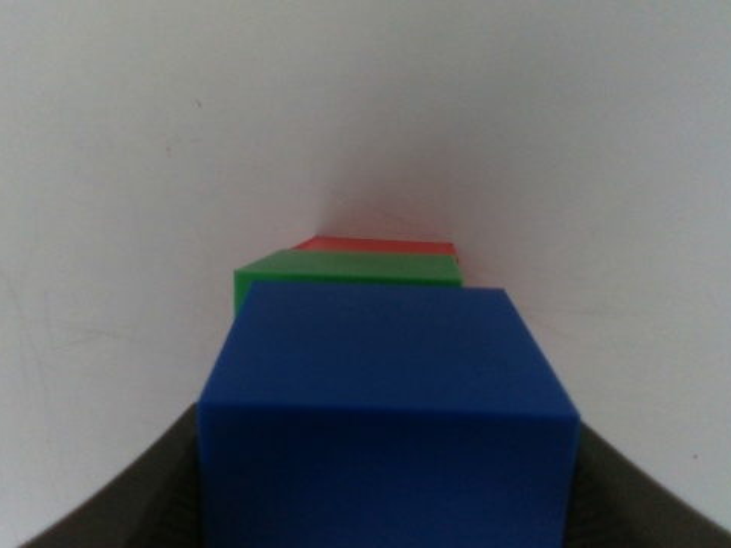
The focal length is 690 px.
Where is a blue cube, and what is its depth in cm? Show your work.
Position in the image: (389, 419)
Edge pixels: (200, 414), (577, 414)
Size in pixels = 577 − 200 = 377 px
True size ≈ 5.4 cm
Distance from the camera = focal length × true size / size in pixels = 690 × 5.4 / 377 = 9.9 cm
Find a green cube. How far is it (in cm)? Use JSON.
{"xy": [352, 273], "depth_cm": 16.3}
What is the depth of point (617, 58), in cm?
22.1
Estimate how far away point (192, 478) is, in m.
0.10
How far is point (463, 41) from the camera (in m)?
0.22
